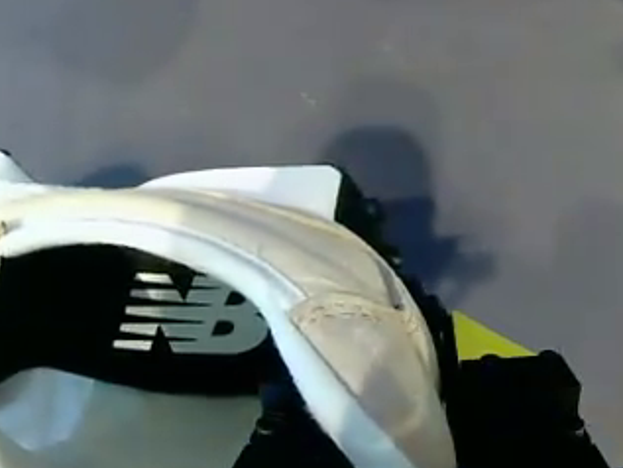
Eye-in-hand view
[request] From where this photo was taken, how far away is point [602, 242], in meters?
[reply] 0.22
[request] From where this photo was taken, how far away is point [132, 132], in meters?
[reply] 0.26
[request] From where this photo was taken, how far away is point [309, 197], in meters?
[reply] 0.13
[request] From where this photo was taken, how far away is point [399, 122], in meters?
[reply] 0.23
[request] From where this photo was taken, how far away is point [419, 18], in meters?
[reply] 0.21
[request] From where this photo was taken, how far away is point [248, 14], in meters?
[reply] 0.23
